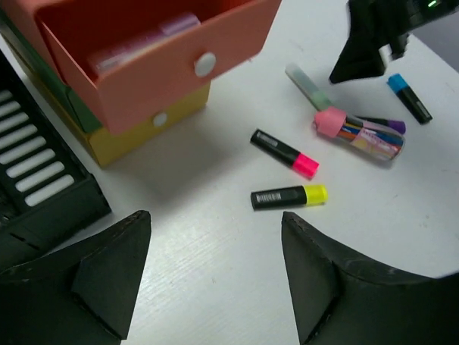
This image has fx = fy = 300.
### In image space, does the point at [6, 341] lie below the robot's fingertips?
Yes

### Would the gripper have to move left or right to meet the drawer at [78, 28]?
Left

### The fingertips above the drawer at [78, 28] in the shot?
No

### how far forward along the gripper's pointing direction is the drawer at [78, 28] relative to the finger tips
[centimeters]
15.8 cm

